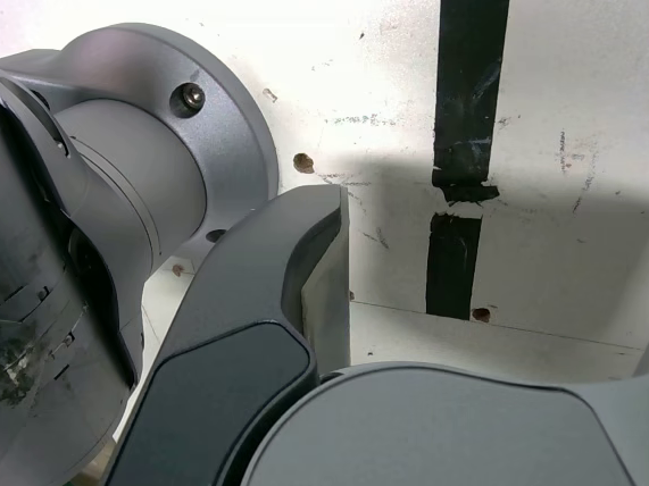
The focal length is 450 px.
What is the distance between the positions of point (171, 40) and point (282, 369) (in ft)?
0.45

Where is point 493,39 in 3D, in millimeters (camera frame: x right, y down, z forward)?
(50, -61, 131)

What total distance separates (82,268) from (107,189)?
0.03 metres

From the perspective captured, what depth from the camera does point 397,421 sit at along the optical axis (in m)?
0.06

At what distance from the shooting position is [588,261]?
162mm

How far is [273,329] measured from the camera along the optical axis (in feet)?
0.24

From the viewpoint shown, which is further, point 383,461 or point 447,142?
point 447,142

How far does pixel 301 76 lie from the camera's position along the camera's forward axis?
155 mm

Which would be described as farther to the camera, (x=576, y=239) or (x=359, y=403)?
(x=576, y=239)

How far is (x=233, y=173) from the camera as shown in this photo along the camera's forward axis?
0.17 meters

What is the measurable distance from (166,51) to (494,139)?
0.12 metres

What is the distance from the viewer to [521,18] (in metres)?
0.12

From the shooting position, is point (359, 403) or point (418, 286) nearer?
point (359, 403)

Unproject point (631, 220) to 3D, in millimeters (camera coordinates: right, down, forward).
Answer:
(105, -8, 149)

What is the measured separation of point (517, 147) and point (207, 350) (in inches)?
4.81

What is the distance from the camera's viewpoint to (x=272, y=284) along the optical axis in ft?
0.27

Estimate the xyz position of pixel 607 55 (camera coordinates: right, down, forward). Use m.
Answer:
(0.081, -0.054, 0.124)

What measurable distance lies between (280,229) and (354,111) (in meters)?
0.08

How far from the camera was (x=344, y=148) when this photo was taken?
0.17m

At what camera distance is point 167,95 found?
161 mm

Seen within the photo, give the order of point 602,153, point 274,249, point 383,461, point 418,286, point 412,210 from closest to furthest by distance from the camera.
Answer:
point 383,461 < point 274,249 < point 602,153 < point 412,210 < point 418,286

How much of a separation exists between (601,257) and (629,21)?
8.0 cm

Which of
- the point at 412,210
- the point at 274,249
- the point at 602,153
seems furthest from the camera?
the point at 412,210
